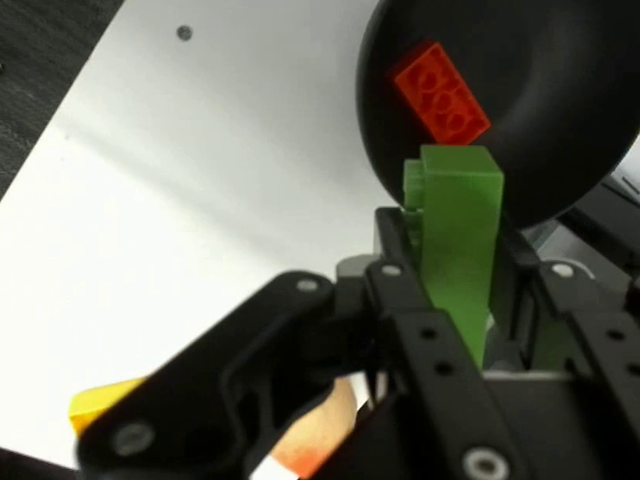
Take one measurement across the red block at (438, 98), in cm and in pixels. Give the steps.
Real span ≈ 3.3 cm
Edge pixels: (416, 114), (464, 81)
Apparent span = √((464 − 416)² + (114 − 81)²) = 58 px
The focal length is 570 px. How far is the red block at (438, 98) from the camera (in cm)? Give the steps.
Distance = focal length × real span / apparent span = 570 × 3.3 / 58 = 32.4 cm
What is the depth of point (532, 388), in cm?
9.3
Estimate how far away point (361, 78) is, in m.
0.277
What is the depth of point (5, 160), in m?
1.035
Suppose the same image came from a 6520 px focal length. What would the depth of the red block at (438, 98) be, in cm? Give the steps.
Distance = focal length × real span / apparent span = 6520 × 3.3 / 58 = 371.0 cm
